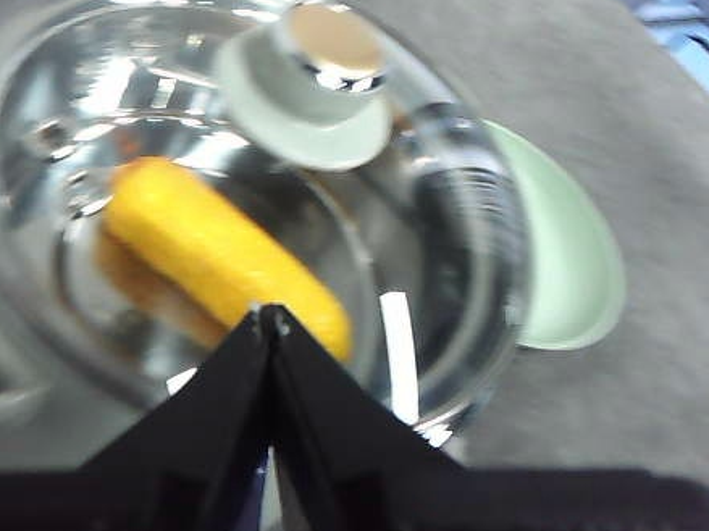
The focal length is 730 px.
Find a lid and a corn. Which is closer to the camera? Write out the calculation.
Lid: pixel (218, 63), depth ≈ 26.5 cm
Corn: pixel (165, 213), depth ≈ 32.7 cm
Comparison: 26.5 < 32.7
Closer: lid
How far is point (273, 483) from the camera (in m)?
0.259
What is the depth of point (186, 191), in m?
0.336
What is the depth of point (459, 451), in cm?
40.9
